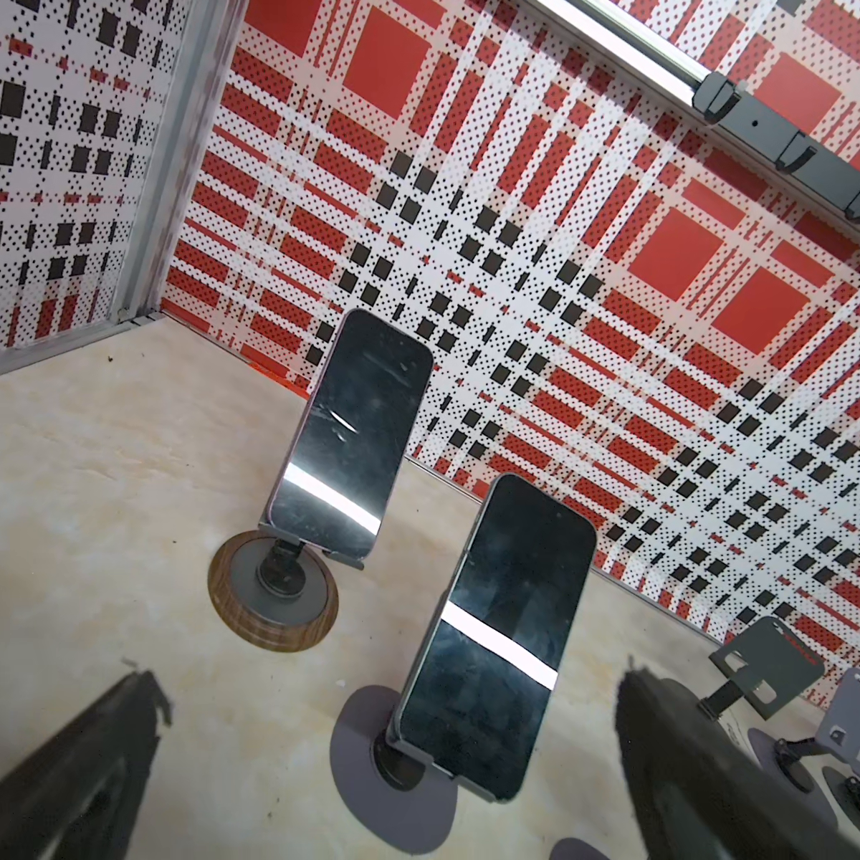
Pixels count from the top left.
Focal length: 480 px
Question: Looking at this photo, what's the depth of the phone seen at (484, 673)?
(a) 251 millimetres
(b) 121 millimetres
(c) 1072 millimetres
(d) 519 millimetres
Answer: (a) 251 millimetres

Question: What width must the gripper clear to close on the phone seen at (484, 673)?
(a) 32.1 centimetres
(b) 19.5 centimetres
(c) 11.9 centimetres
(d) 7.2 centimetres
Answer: (d) 7.2 centimetres

